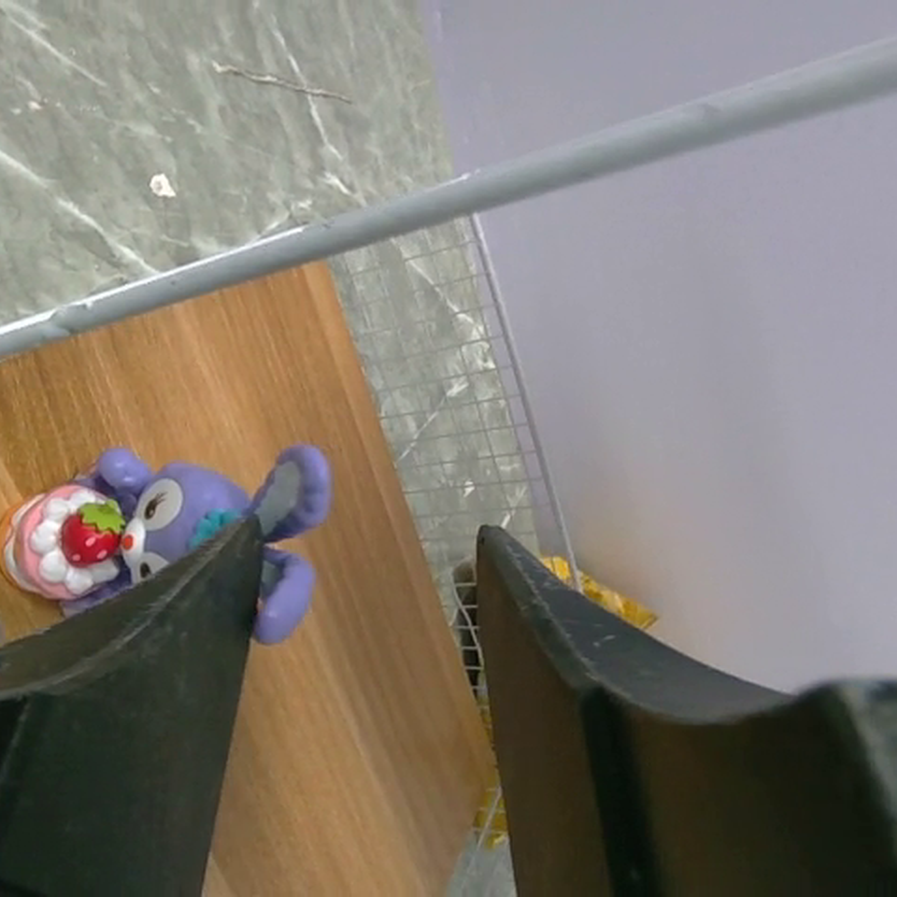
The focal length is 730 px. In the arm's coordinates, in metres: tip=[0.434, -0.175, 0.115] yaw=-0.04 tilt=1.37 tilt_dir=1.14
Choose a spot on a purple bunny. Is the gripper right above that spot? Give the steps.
Purple bunny: at (176, 505)
Spot straight below the gripper: (48, 557)
Gap right in the picture ≈ -0.009 m (measured in the arm's xy plane; from this camera angle, the point appears right of the landing spot)
Gap up in the picture ≈ 0.009 m
Picture right, in the arm's axes = (cos(yaw), sin(yaw)) = (cos(-0.04), sin(-0.04)) = (0.999, -0.040)
Picture up, in the arm's axes = (-sin(yaw), cos(yaw)) = (0.040, 0.999)
Move = gap right · picture right + gap up · picture up = -0.009 · (0.999, -0.040) + 0.009 · (0.040, 0.999) = (-0.009, 0.009) m
Goal = tip + move = (0.434, -0.175) + (-0.009, 0.009) = (0.425, -0.166) m
Distance to move = √((-0.009)² + 0.009²) = 0.013 m
Lined up (within 0.02 m)? 0.013 < 0.02, so yes
